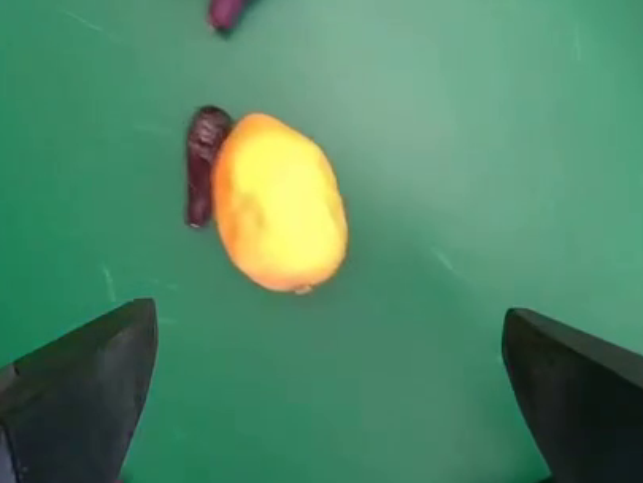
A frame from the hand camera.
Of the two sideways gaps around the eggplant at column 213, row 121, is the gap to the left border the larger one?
no
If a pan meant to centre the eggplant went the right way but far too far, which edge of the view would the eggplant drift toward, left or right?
right
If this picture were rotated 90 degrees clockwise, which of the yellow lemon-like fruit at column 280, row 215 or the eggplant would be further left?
the yellow lemon-like fruit
